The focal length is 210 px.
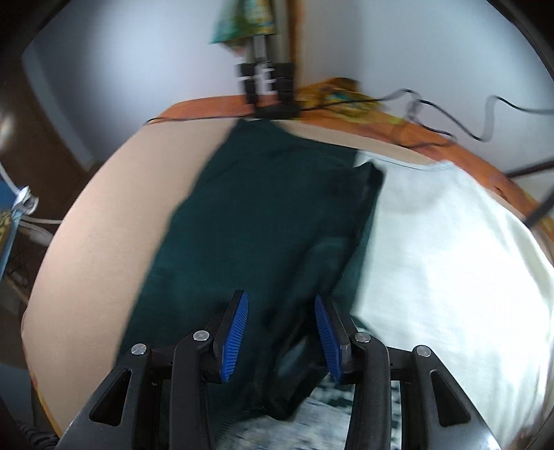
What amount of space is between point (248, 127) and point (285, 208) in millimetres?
128

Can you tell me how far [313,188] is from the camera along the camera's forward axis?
6.38 inches

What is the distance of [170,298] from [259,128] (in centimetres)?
19.2

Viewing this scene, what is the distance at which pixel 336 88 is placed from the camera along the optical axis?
0.219 m

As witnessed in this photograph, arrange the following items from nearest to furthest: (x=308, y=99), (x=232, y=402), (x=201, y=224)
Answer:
(x=232, y=402) → (x=201, y=224) → (x=308, y=99)

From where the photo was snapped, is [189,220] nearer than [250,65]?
Yes

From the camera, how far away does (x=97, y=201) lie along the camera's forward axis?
216 mm

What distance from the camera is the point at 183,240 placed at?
158 mm

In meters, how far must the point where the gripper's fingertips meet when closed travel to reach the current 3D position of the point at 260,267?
0.025

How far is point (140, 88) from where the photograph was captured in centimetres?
35.6

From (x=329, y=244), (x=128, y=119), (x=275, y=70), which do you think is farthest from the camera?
(x=128, y=119)

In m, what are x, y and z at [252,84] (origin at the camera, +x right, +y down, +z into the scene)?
(-0.035, -0.205, 0.224)

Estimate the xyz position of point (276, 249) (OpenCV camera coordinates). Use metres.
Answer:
(-0.002, 0.005, 0.141)

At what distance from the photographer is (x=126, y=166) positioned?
245 mm

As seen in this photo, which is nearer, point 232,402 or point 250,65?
point 232,402

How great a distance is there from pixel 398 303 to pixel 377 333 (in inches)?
0.86

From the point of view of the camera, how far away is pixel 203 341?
71mm

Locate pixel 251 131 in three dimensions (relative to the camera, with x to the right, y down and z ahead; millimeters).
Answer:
(-30, -121, 213)

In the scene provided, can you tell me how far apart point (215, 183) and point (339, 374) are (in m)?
0.175

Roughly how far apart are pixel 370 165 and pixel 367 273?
93 millimetres

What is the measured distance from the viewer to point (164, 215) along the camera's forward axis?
18.2 centimetres

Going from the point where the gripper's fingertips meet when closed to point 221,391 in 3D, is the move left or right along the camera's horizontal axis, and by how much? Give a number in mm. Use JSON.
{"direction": "left", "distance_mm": 33}

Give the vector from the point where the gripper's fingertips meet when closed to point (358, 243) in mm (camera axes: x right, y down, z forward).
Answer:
(50, -35, 2)

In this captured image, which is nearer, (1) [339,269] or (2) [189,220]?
(1) [339,269]

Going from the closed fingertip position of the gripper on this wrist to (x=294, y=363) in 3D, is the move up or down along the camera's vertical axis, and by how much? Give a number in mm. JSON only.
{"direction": "down", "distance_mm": 29}

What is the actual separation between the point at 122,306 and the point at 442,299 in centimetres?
24.1

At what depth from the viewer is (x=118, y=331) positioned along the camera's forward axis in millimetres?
126
